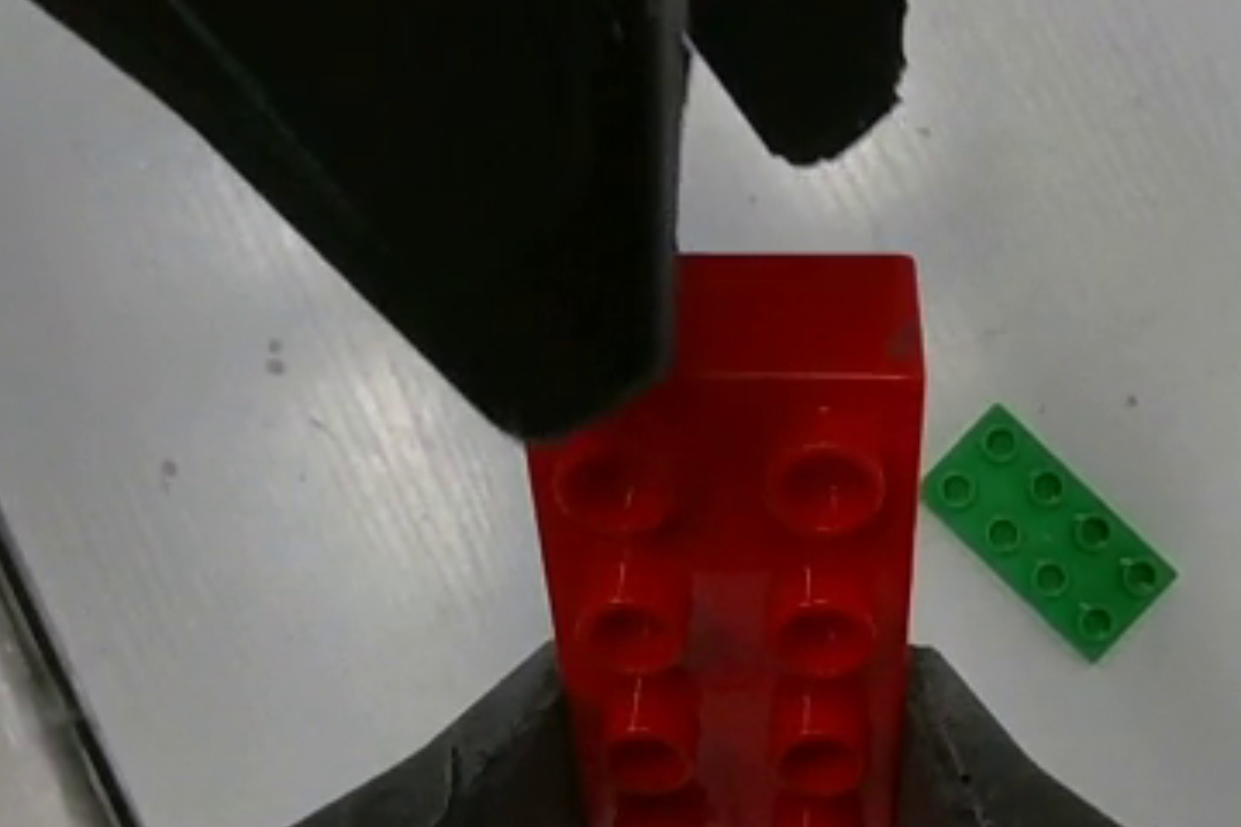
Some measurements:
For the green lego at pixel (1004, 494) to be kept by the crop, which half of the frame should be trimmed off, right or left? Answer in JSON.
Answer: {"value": "left"}
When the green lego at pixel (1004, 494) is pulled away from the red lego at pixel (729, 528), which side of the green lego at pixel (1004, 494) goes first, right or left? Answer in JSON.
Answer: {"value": "right"}
